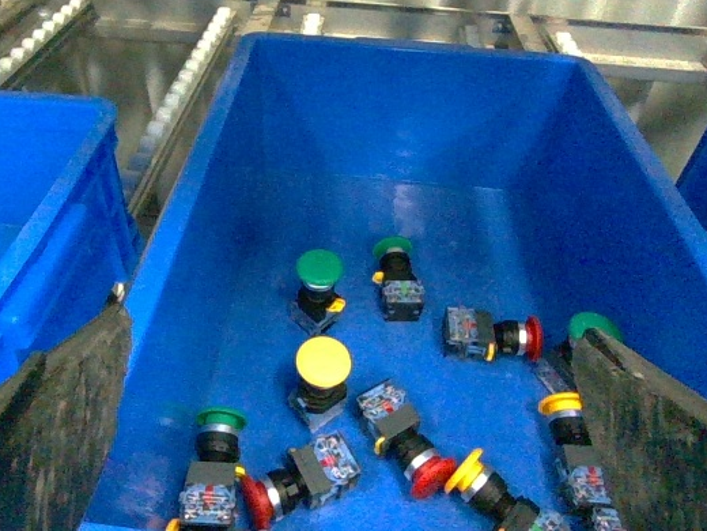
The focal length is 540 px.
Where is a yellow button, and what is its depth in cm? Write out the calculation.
Position in the image: (322, 360)
Endpoints: (295, 362), (351, 362)
Size in pixels = 351 − 295 = 56 px
Actual size ≈ 4.2 cm
Distance from the camera = focal length × actual size ÷ size in pixels = 540 × 4.2 ÷ 56 = 40.5 cm
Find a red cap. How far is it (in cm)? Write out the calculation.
Position in the image: (431, 477)
Endpoints: (412, 496), (450, 459)
Size in pixels = √((450 − 412)² + (496 − 459)²) = 53 px
Actual size ≈ 3.6 cm
Distance from the camera = focal length × actual size ÷ size in pixels = 540 × 3.6 ÷ 53 = 36.7 cm
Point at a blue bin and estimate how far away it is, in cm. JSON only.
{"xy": [2, 234], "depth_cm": 56.4}
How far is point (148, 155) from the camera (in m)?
0.618
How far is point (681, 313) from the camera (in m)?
0.360
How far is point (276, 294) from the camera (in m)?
0.529
